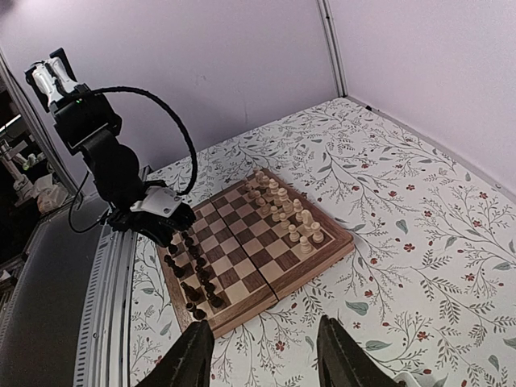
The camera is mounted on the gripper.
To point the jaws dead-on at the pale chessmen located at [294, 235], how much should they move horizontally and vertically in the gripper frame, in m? It's 0.055 metres to the right and 0.155 metres down.
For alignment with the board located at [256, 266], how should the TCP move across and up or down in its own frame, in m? The in-plane displacement from the gripper axis to the board located at [256, 266] amounts to 0.004 metres to the left and 0.187 metres down.
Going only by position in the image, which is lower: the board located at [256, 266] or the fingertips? In the image, the fingertips appear lower than the board located at [256, 266].
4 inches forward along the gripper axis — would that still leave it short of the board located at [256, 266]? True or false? true
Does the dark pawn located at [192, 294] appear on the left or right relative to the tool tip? Easy: left.
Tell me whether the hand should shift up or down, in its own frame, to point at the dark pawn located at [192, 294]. In gripper coordinates, the vertical direction toward the dark pawn located at [192, 294] is down.
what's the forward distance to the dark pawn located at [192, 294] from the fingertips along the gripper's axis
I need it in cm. It's 21.8 centimetres.
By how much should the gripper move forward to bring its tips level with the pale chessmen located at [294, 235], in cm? Roughly 29.1 centimetres.
